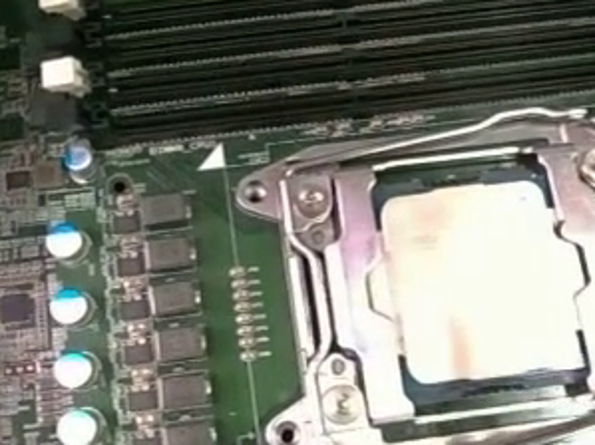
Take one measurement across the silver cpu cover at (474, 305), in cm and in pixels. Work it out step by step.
Real size ~ 7.3 cm
Endpoints: (446, 130), (496, 440)
Apparent size = sqrt((496 - 446)**2 + (440 - 130)**2) = 314 px
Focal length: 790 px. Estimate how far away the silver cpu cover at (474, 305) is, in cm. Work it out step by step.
Distance = focal length * real size / apparent size = 790 * 7.3 / 314 = 18.4 cm
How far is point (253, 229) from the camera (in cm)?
18.7
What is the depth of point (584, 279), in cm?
17.9
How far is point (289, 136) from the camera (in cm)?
19.4
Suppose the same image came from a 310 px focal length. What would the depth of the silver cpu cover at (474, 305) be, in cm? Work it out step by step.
Distance = focal length * real size / apparent size = 310 * 7.3 / 314 = 7.2 cm
